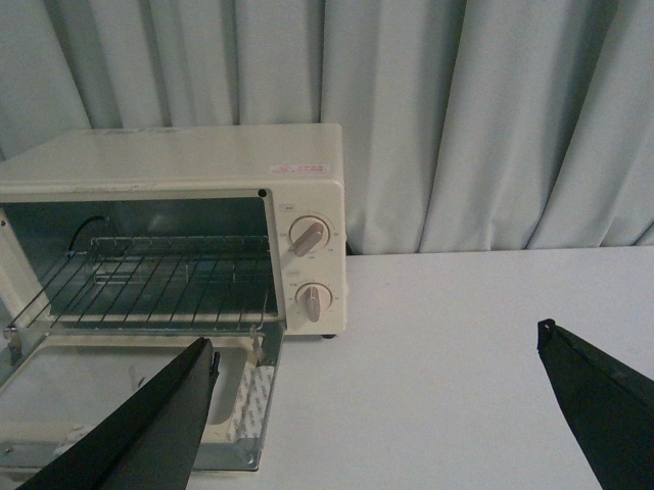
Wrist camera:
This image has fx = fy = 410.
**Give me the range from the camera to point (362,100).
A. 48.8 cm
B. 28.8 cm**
A. 48.8 cm

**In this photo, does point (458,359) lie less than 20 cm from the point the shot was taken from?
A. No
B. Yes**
A. No

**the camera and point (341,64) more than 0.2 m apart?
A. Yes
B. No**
A. Yes

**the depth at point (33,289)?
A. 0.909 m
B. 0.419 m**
B. 0.419 m

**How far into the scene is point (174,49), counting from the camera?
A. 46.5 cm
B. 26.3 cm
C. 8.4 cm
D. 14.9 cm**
A. 46.5 cm

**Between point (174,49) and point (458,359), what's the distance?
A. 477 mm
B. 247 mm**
A. 477 mm

